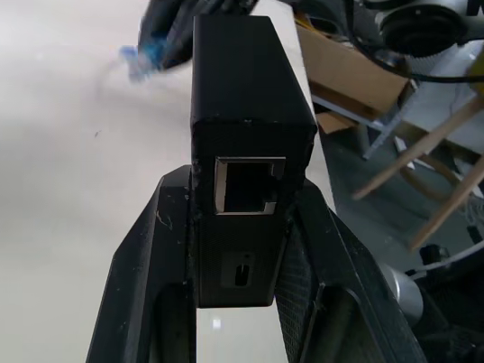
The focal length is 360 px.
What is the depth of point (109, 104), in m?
0.293
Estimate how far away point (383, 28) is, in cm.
27.3
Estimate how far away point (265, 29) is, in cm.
9.7
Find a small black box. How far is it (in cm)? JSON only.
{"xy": [252, 119], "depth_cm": 6.3}
